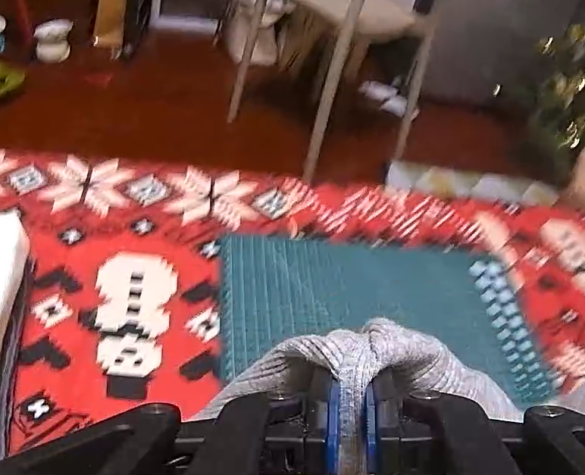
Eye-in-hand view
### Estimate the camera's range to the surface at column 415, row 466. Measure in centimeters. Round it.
10cm

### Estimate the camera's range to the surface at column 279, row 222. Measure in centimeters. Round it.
56cm

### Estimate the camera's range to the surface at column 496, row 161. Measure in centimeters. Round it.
173cm

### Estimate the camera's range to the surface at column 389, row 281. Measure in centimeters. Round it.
52cm

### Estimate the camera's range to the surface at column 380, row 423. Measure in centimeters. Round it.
10cm

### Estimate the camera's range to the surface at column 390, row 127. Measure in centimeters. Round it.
173cm

